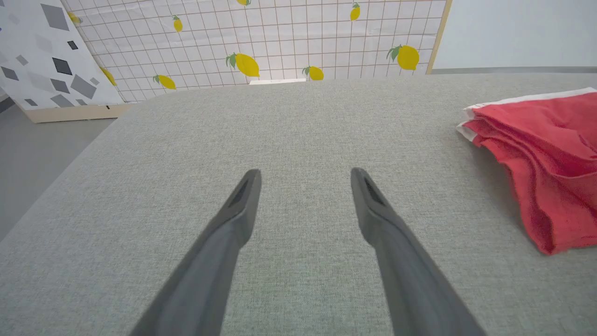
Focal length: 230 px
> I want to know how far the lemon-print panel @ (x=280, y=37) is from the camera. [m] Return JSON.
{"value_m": 0.78}
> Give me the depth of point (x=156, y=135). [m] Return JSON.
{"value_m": 0.30}
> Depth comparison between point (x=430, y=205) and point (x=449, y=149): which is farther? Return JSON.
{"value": "point (x=449, y=149)"}
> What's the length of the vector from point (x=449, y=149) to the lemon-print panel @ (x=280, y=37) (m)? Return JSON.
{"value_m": 0.72}
